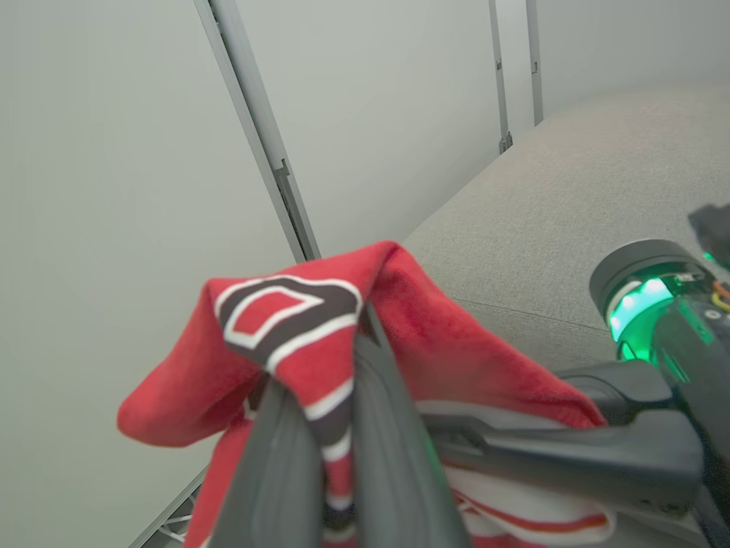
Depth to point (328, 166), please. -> 32.4 in
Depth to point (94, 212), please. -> 19.3 in
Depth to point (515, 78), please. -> 53.7 in
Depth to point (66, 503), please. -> 19.9 in
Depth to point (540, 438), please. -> 3.7 in
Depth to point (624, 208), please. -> 19.2 in
